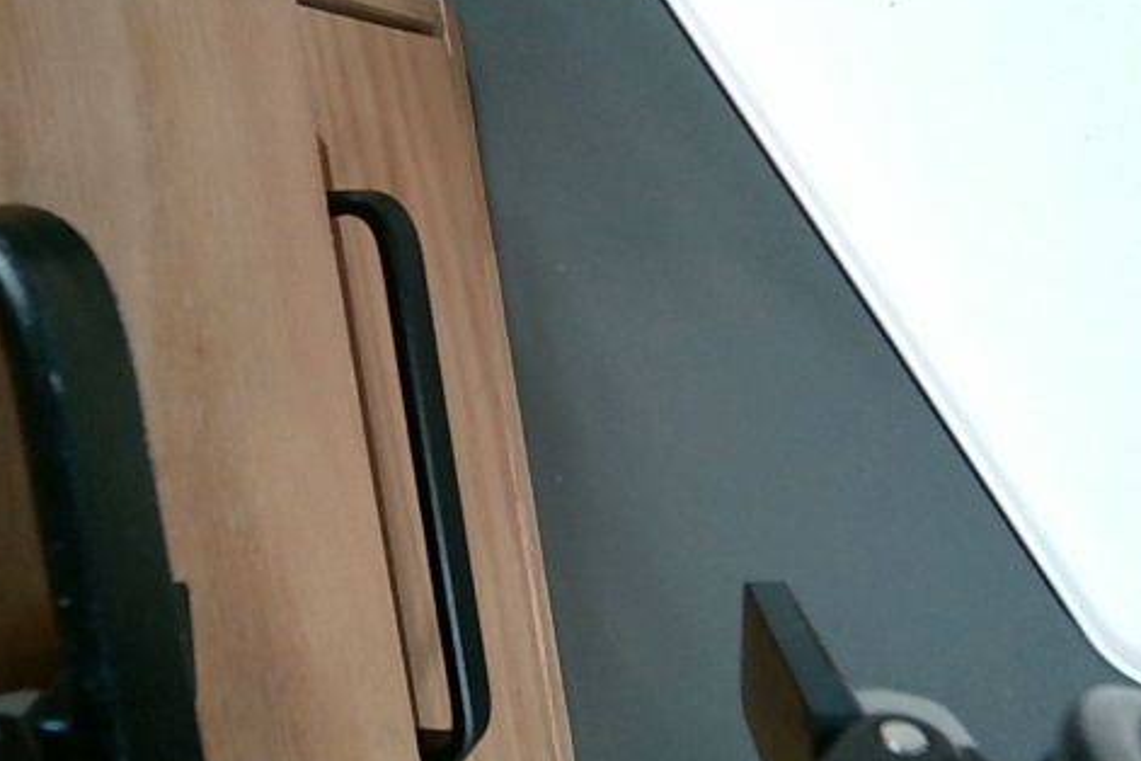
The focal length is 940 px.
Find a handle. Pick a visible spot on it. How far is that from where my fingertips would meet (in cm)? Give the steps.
Where the fingertips would meet: pixel (456, 600), depth: about 15.5 cm
Handle: pixel (388, 219), depth: about 25.7 cm
Ahead = object depth - fingertip depth = 25.7 - 15.5 = 10.2 cm
Right of the fingertips: about -2.5 cm
Down from the fingertips: about -7.0 cm
Straight-line distance = sqrt(ahead^2 + right^2 + down^2) = sqrt(10.2^2 + (-2.5)^2 + (-7.0)^2) = 12.6 cm
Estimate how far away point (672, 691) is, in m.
0.382
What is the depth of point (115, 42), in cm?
18.9
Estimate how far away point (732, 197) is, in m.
0.348
